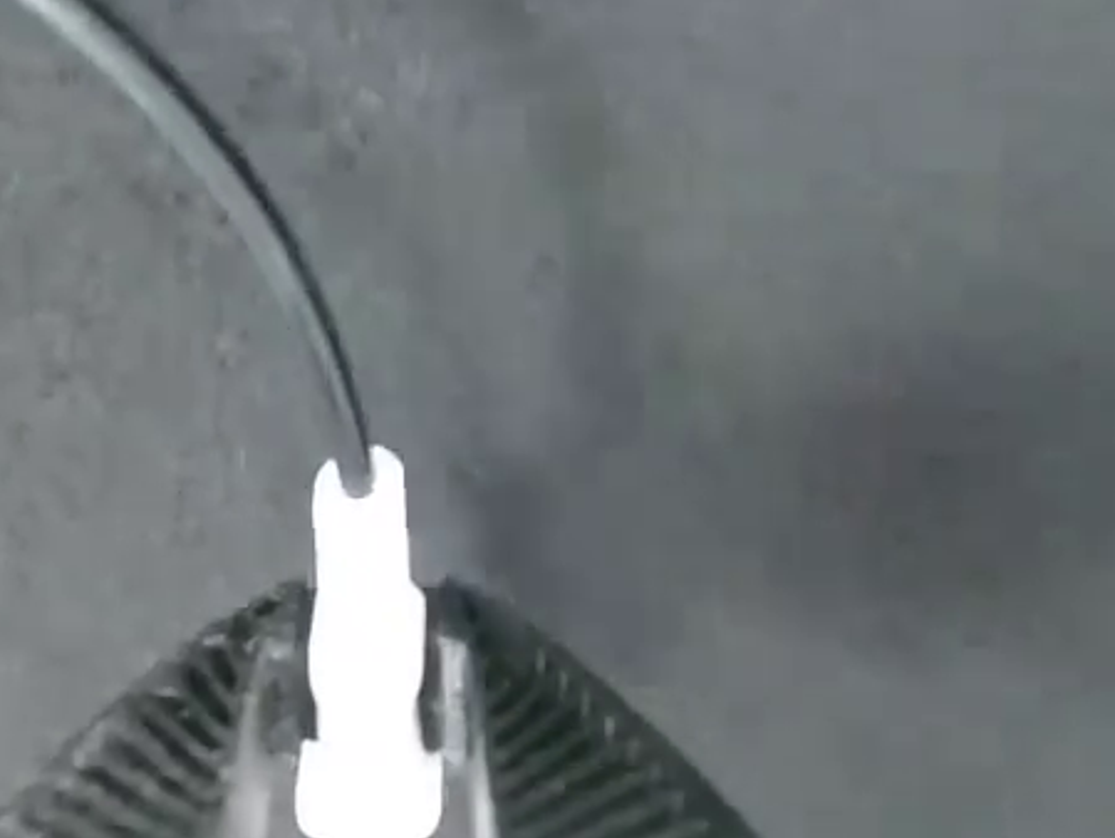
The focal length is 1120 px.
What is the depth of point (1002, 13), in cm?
8.9
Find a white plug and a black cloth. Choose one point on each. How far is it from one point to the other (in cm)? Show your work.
White plug: at (367, 640), depth ≈ 11.8 cm
Black cloth: at (843, 266), depth ≈ 10.5 cm
Gap across the image ≈ 5.8 cm
Depth gap = 11.8 - 10.5 = 1.3 cm
Straight-line distance = sqrt(gap across the image^2 + depth gap^2) = sqrt(5.8^2 + 1.3^2) = 5.9 cm
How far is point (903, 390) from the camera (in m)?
0.11
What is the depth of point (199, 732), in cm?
10.4
